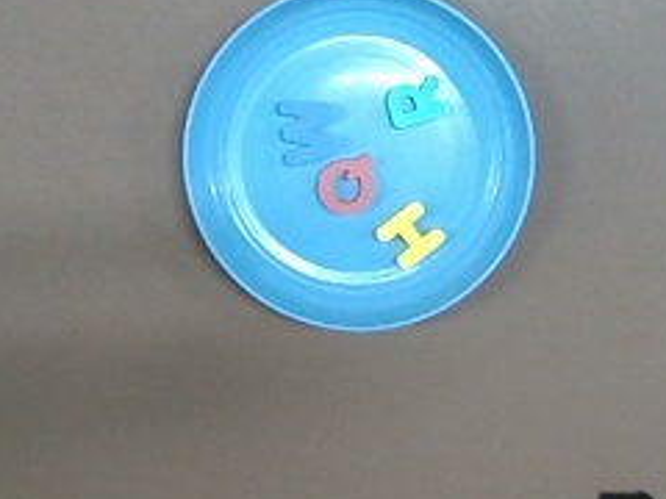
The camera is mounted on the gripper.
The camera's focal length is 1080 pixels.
[request] Before the grasp: does the blue plate fit within a 7.9 cm grip aperture?
A: Yes
B: No
[reply] B
[request] how far away is the blue plate from the camera in this shot
A: 29.0 cm
B: 61.9 cm
[reply] B
